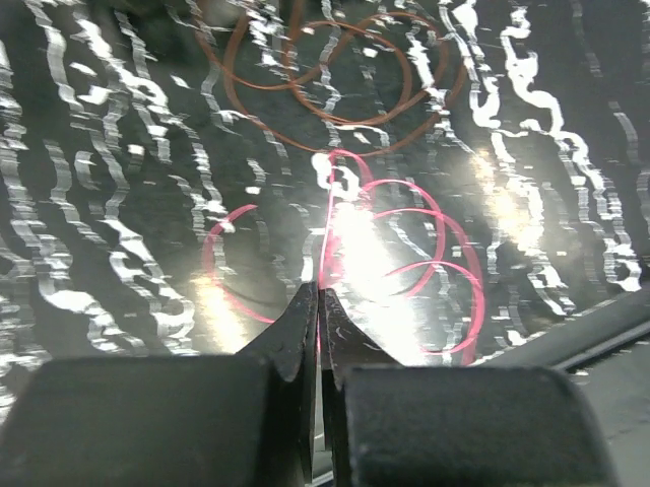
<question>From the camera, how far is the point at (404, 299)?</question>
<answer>Roughly 30.8 cm</answer>
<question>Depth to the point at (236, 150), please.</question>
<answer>Roughly 29.4 cm</answer>
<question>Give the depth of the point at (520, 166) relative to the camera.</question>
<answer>Roughly 30.9 cm</answer>
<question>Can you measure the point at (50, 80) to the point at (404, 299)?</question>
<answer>Roughly 30.8 cm</answer>
